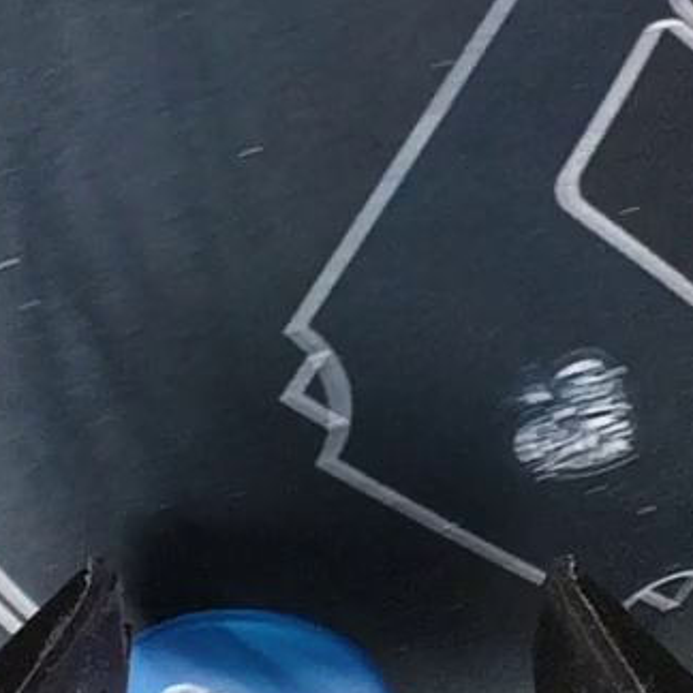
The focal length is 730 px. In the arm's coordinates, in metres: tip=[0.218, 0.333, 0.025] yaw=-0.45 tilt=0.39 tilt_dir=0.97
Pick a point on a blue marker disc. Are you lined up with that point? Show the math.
Blue marker disc: at (223, 681)
Where the gripper would land: (328, 578)
Offset right in the picture ≈ -0.016 m
Offset up in the picture ≈ -0.013 m
Picture right, in the arm's axes = (cos(yaw), sin(yaw)) = (cos(-0.45), sin(-0.45)) = (0.900, -0.435)
Picture up, in the arm's axes = (-sin(yaw), cos(yaw)) = (0.435, 0.900)
Move = offset right × picture right + offset up × picture up = -0.016 × (0.900, -0.435) + (-0.013) × (0.435, 0.900) = (-0.020, -0.005) m
Target = tip + move = (0.218, 0.333) + (-0.020, -0.005) = (0.198, 0.328) m
Length of the move = √((-0.020)² + (-0.005)²) = 0.021 m
Lined up (within 0.02 m)? 0.021 ≥ 0.02, so no
